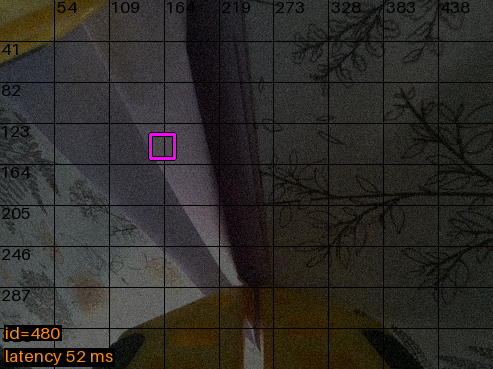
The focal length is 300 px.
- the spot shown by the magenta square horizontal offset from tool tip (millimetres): 27 to the left
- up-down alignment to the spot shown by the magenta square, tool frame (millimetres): 44 up
